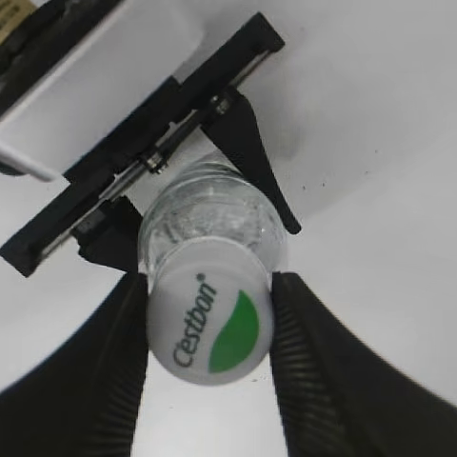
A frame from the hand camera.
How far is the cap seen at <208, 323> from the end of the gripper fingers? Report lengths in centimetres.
Around 1.7 centimeters.

